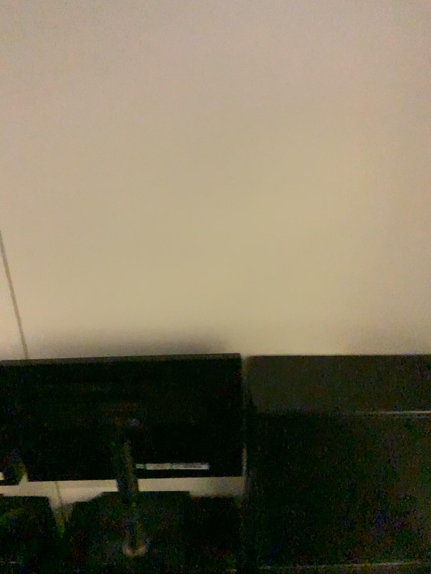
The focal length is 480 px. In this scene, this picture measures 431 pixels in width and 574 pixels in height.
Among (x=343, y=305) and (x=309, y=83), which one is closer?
(x=309, y=83)

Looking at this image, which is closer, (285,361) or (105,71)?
(105,71)

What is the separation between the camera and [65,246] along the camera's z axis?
3.50 ft

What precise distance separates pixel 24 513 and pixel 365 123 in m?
1.33

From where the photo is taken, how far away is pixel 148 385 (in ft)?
3.58

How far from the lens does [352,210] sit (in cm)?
102

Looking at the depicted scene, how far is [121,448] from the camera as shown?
1.14 metres

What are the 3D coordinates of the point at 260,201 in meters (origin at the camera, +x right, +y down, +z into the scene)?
(0.10, -0.17, 1.01)

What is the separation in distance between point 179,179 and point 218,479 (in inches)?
31.5

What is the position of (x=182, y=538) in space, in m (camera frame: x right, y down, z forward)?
(-0.08, 0.65, 1.21)

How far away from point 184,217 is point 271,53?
0.36 meters

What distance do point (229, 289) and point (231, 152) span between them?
309mm

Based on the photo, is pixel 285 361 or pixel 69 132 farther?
pixel 285 361

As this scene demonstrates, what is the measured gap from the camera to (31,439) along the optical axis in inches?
48.3

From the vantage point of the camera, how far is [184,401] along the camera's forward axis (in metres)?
1.09

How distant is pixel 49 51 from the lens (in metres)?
0.91

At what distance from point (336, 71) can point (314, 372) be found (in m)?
0.66

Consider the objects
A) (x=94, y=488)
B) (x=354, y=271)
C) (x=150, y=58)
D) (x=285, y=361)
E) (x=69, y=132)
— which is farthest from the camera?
(x=94, y=488)

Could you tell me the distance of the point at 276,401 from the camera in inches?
45.4

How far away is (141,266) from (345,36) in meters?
0.62

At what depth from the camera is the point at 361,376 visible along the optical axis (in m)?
1.14

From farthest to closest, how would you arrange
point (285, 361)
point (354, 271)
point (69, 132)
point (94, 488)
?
point (94, 488) > point (285, 361) > point (354, 271) > point (69, 132)

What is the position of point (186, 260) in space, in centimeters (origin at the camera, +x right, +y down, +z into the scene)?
(-6, -5, 107)
